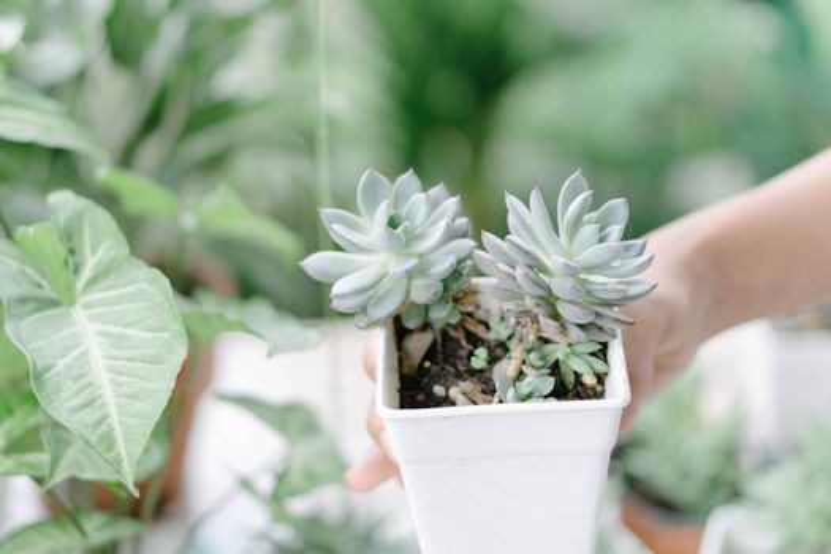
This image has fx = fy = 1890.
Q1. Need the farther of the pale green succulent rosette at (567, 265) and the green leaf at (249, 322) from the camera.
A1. the green leaf

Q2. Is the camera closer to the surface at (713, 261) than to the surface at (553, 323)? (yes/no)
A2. no

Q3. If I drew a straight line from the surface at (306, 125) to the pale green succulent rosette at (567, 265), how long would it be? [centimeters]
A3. 60.4 centimetres

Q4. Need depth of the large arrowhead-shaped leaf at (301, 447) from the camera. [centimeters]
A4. 92.4 centimetres

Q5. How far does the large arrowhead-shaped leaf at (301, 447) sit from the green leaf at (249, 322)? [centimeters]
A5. 7.7 centimetres

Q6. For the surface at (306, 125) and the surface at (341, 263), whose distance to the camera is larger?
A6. the surface at (306, 125)

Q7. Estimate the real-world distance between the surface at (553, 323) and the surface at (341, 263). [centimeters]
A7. 8.0 centimetres

